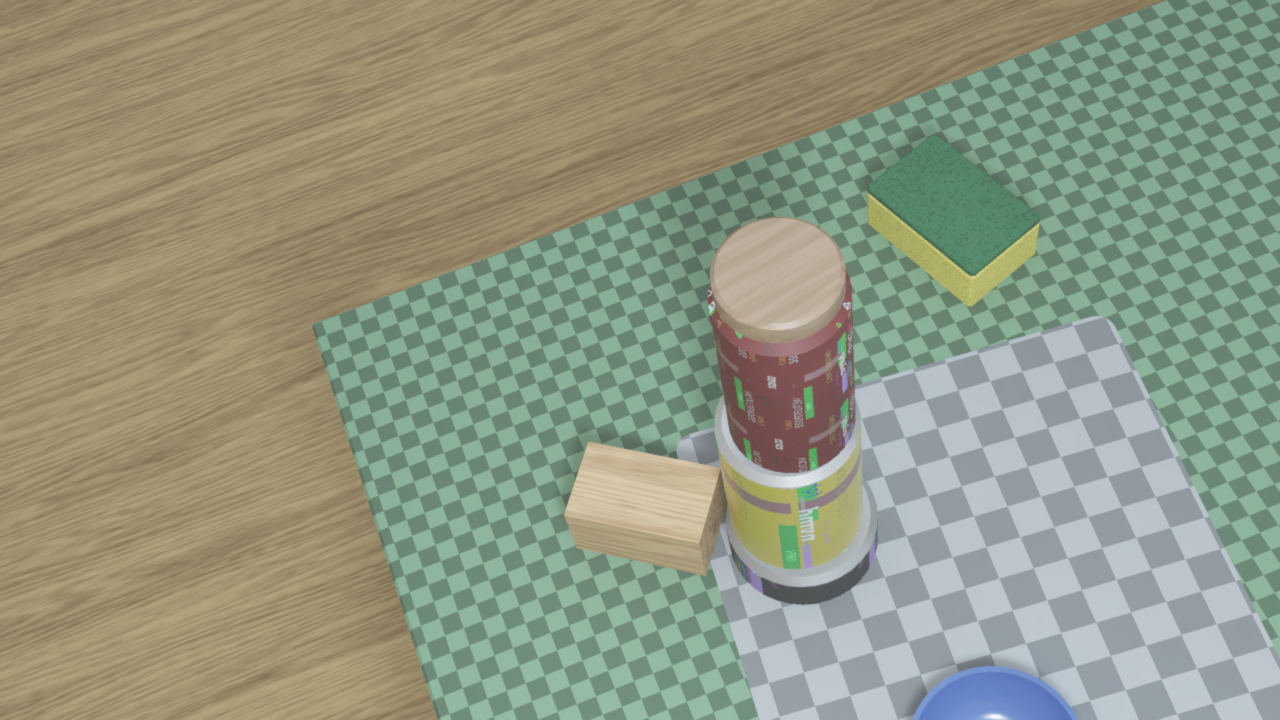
I'm checking: point (918,225) further than 50 centimetres from the camera? Return JSON.
Answer:
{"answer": true}
Which of these two is further from the camera: point (719,334), the block @ (647,508)? Return JSON.
Answer:
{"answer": "block @ (647,508)"}
How far does the camera sit from the jar @ (784,343)? In cm, please. Return JSON.
Answer:
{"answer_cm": 72.6}
Can you tell how far the sponge @ (952,219) is from the camera? In cm, please. Return JSON.
Answer:
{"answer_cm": 102.1}
Is point (715,479) more distant from the camera than 70 centimetres? Return JSON.
Answer:
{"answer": true}
Along the viewing direction, how far away is point (501,136)? In cm, please. Return JSON.
Answer:
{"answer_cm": 194.8}
is the camera less than 200 centimetres away from point (439,435)
Return JSON.
Answer:
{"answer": true}
Depth of point (1200,673) from the viewer? In cm, please. Return JSON.
Answer:
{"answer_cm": 90.1}
